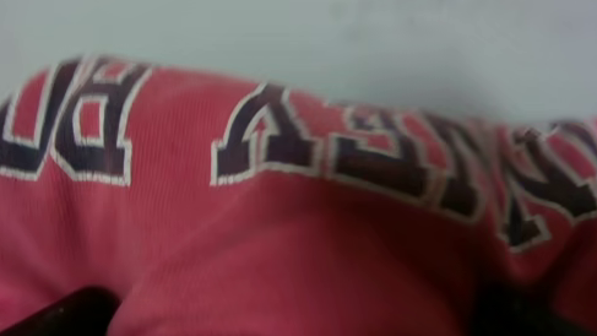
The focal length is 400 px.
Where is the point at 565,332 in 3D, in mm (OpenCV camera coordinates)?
(48, 30, 72)

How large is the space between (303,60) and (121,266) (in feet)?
0.39

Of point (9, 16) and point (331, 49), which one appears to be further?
point (9, 16)

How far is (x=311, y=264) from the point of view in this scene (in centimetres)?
7.2

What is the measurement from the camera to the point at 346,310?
0.224ft

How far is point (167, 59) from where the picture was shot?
0.21 m

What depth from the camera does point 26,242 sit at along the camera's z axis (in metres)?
0.09

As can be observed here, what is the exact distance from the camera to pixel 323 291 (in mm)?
69

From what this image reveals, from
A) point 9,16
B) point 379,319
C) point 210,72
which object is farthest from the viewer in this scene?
point 9,16

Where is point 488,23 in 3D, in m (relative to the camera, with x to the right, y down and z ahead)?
(0.063, -0.048, 0.132)

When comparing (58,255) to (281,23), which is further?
(281,23)

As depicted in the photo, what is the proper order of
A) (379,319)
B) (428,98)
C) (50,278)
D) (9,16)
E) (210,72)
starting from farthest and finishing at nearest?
(9,16)
(210,72)
(428,98)
(50,278)
(379,319)

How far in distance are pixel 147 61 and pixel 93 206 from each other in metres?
0.15

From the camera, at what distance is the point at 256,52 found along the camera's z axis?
182mm

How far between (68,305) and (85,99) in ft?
0.16

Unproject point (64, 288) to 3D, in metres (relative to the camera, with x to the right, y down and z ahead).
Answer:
(-0.054, 0.028, 0.090)

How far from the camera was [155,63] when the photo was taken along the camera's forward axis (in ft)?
0.71

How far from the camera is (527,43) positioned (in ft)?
0.43

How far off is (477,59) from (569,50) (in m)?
0.03

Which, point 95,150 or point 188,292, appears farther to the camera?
point 95,150

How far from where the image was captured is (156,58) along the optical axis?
0.701ft

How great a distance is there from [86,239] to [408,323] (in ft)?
0.24

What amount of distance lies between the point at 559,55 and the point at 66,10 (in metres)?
0.23
